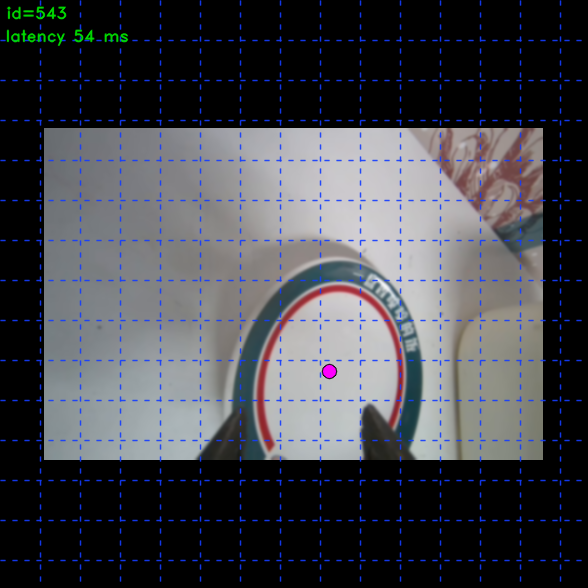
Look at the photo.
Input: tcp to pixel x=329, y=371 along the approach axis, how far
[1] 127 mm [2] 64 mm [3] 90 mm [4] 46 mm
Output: 2
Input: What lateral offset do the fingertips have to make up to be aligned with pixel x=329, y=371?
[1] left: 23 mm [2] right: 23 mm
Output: 2
